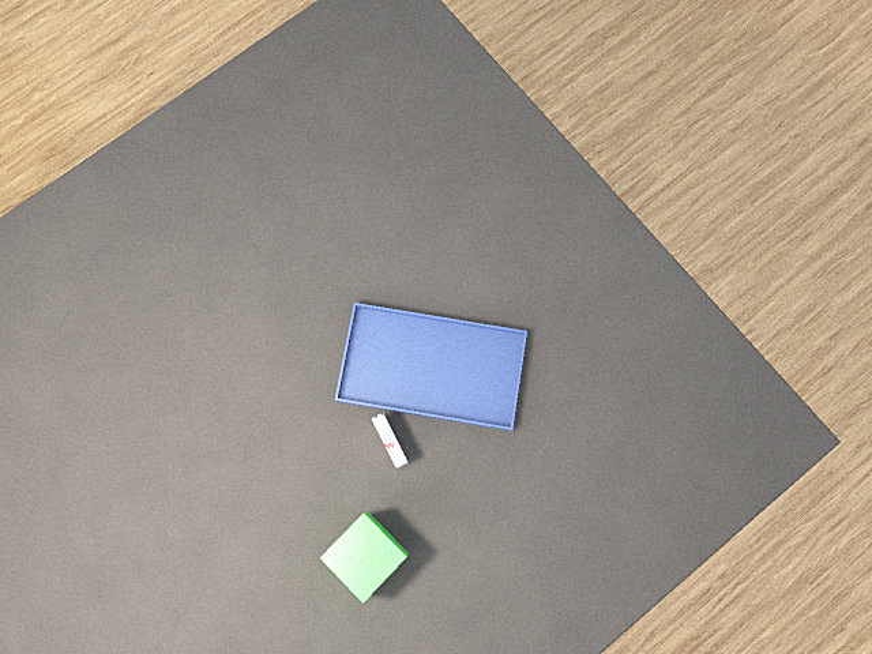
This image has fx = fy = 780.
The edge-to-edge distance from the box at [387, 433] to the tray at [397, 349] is 0.6 centimetres.
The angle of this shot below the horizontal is 77 deg.
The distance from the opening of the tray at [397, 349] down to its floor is 1.0 centimetres.
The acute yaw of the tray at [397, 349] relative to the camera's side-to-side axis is 10 deg.
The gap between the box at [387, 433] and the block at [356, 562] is 4.9 centimetres.
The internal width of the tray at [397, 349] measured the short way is 9.4 centimetres.
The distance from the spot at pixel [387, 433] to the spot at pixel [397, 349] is 9.1 centimetres.
